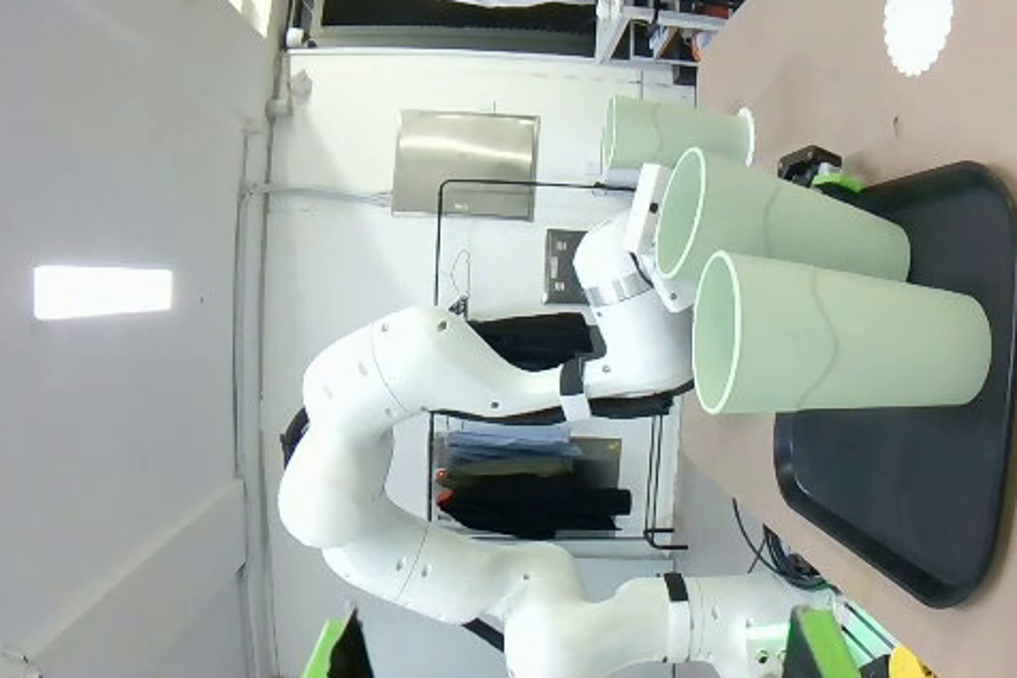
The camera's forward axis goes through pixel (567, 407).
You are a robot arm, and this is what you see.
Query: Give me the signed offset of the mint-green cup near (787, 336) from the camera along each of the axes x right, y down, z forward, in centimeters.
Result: (10.7, -3.6, 36.8)
